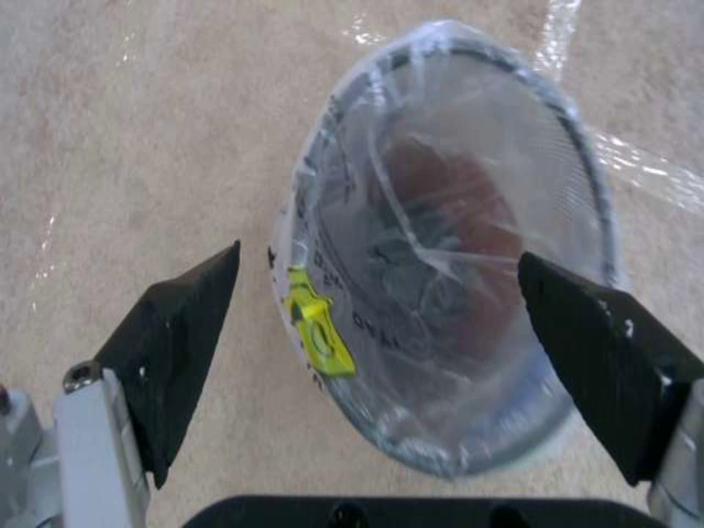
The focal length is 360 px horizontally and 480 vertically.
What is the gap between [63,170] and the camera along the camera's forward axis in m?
0.544

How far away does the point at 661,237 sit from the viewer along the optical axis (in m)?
0.513

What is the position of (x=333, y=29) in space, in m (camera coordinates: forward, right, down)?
(0.541, -0.028, -0.266)

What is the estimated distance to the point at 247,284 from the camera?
20.38 inches

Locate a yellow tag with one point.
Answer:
(319, 333)

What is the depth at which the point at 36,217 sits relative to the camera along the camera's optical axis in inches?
21.19

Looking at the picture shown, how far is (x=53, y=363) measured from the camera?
0.514m

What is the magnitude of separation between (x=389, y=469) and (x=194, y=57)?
0.543 metres

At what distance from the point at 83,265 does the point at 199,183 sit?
19.4 centimetres

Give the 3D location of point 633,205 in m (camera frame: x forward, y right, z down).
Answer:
(0.517, 0.412, -0.063)

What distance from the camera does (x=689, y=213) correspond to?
515 millimetres

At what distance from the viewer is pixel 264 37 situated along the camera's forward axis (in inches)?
21.41

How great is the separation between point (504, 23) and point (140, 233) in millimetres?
597

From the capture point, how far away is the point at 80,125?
549 millimetres

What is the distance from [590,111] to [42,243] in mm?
836
